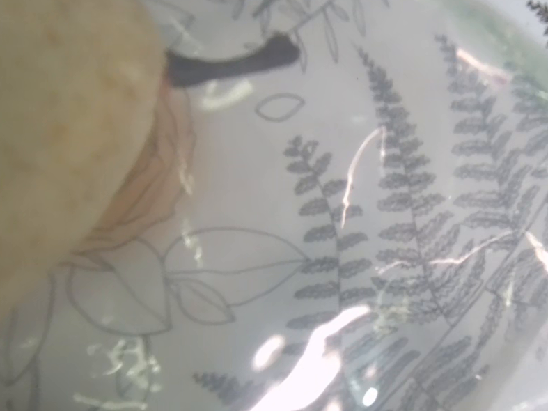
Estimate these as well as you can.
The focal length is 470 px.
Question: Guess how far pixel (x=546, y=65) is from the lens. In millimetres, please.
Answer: Looks like 103mm.

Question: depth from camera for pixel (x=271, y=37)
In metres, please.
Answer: I'd estimate 0.098m.

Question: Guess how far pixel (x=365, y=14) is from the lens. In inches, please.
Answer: About 3.9in from the camera.

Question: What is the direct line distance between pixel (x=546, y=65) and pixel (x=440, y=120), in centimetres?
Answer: That's roughly 3.1cm.

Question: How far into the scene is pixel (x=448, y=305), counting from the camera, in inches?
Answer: Around 3.7in.

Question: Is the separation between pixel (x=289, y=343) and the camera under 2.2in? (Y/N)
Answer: N

